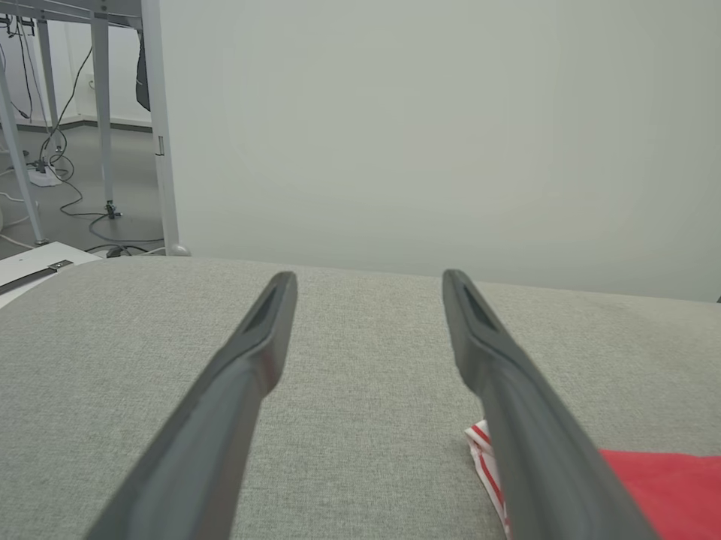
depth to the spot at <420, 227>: 65.3 cm.
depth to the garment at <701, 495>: 23.3 cm.
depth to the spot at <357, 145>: 59.1 cm.
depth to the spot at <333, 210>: 64.2 cm.
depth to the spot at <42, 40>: 151.5 cm.
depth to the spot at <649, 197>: 62.0 cm.
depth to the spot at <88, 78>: 212.8 cm.
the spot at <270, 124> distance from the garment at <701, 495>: 63.2 cm.
